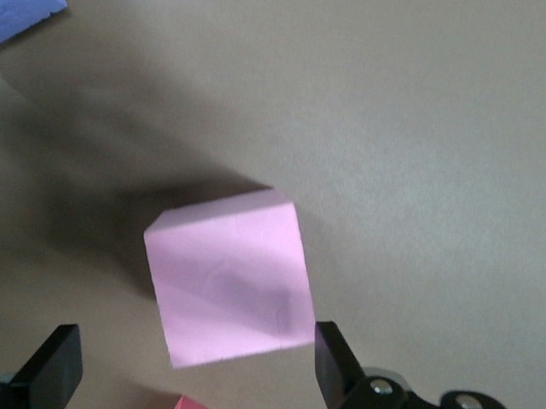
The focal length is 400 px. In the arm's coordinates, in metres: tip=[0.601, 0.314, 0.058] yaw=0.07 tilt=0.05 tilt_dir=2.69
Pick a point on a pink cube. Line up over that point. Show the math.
Pink cube: pixel (228, 274)
Where the gripper would land: (199, 324)
Offset right in the image ≈ 0.013 m
Offset up in the image ≈ 0.022 m
Image right, in the arm's axes = (cos(yaw), sin(yaw)) = (cos(0.07), sin(0.07)) = (0.998, 0.070)
Image up, in the arm's axes = (-sin(yaw), cos(yaw)) = (-0.070, 0.998)
Move = offset right × image right + offset up × image up = 0.013 × (0.998, 0.070) + 0.022 × (-0.070, 0.998) = (0.011, 0.023) m
New position = tip + move = (0.601, 0.314) + (0.011, 0.023) = (0.612, 0.337) m
Distance to move = √(0.011² + 0.023²) = 0.025 m
Already lined up (within 0.02 m)? 0.025 ≥ 0.02, so no
